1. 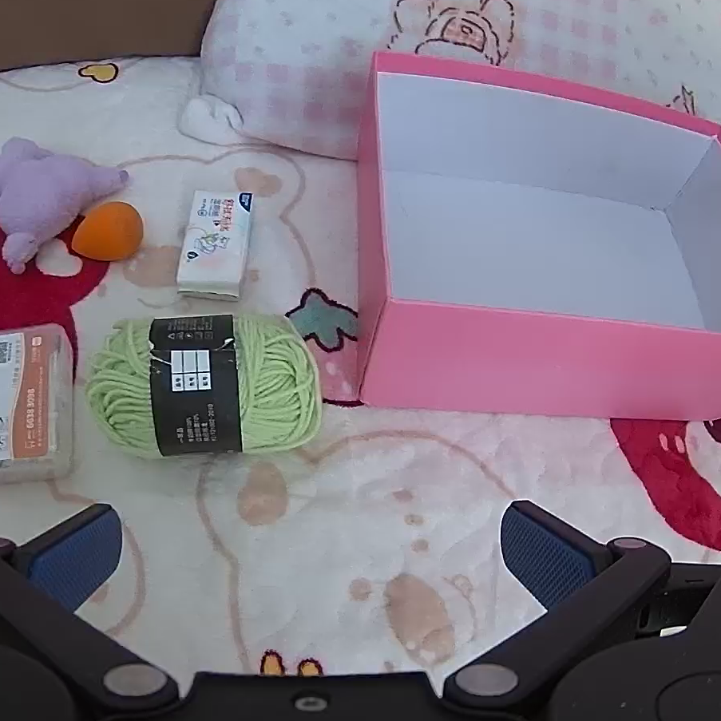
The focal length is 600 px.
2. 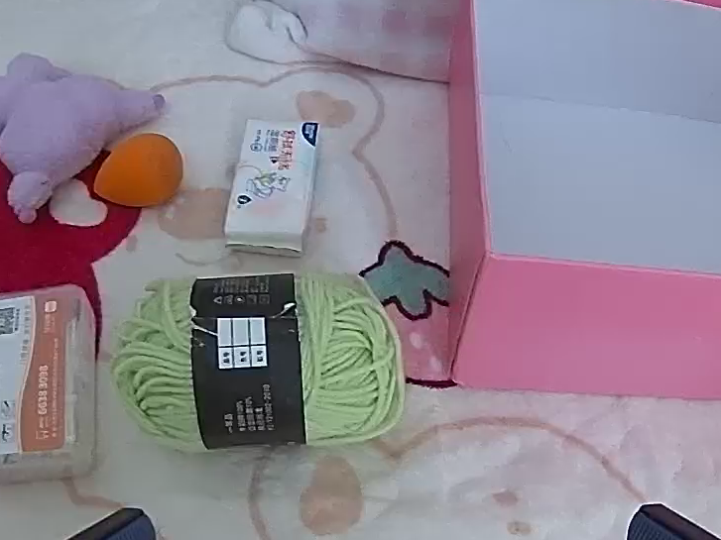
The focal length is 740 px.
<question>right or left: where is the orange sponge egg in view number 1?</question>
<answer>left</answer>
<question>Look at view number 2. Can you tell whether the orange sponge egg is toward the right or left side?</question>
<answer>left</answer>
